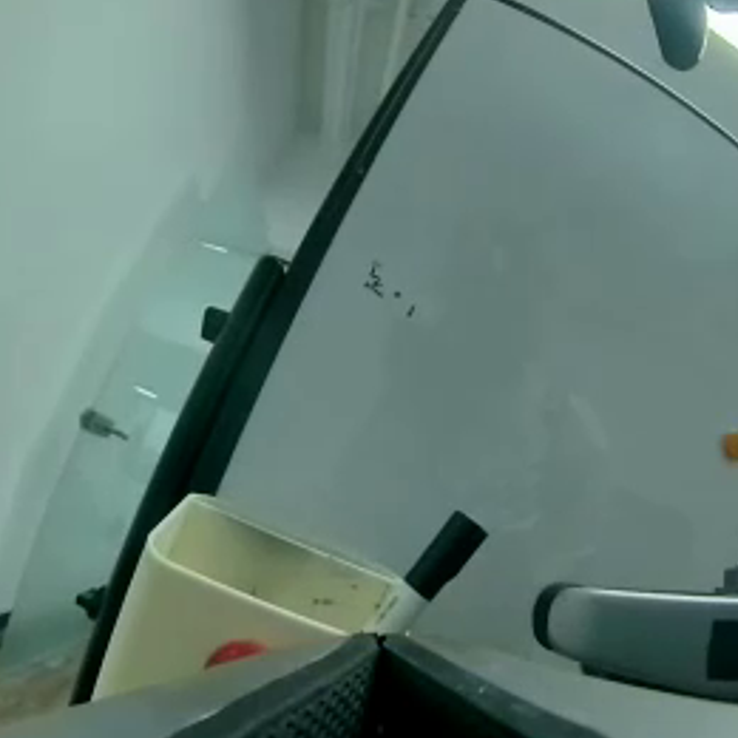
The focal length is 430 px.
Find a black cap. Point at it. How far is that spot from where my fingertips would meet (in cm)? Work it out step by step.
Where the fingertips would meet: at (404, 627), depth: about 11.0 cm
Black cap: at (441, 557), depth: about 18.4 cm
Forward = object depth - fingertip depth = 18.4 - 11.0 = 7.4 cm
Right of the fingertips: about 2.2 cm
Down from the fingertips: about 0.3 cm
Total distance = sqrt(forward^2 + right^2 + down^2) = sqrt(7.4^2 + 2.2^2 + 0.3^2) = 7.7 cm
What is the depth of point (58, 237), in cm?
127.4
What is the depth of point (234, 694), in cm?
7.1
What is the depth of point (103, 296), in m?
1.64
